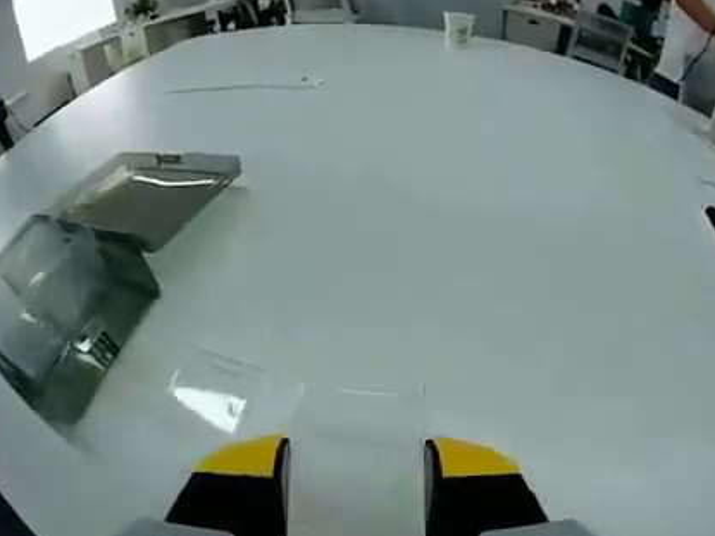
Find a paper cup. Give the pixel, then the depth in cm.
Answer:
(459, 28), 66.2 cm

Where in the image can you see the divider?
(354, 436)

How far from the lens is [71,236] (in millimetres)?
221

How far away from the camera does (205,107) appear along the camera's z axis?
0.456 metres

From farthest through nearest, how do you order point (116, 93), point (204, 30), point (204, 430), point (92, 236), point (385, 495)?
point (204, 30), point (116, 93), point (92, 236), point (204, 430), point (385, 495)

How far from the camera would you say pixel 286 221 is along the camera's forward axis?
0.876ft

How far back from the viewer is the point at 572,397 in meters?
0.164

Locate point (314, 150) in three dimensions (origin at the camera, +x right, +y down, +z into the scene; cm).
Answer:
(-4.2, -11.5, 34.2)

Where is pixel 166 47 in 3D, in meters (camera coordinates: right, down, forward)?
(-2.069, -2.445, 3.028)

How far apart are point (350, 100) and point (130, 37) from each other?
4.047 m

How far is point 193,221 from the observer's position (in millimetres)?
273

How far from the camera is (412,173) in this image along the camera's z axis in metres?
0.309

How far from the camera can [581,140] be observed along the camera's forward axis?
14.81 inches

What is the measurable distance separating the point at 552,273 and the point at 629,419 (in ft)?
0.374

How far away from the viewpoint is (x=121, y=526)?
117mm

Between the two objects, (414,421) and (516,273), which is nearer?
(414,421)

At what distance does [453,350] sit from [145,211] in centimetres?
24.3

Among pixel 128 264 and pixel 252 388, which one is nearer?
pixel 252 388

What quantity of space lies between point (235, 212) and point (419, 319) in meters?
0.169
